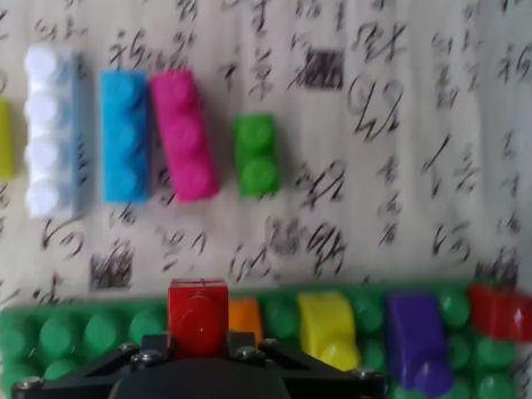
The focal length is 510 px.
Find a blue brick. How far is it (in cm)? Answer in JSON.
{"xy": [125, 98], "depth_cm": 33.8}
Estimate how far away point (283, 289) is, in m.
0.399
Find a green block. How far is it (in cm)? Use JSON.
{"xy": [255, 146], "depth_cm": 36.4}
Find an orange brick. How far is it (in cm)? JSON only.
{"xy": [245, 322], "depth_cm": 35.6}
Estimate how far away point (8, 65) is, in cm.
38.8
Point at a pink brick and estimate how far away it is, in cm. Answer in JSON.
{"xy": [175, 94], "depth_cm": 33.9}
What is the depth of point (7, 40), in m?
0.387
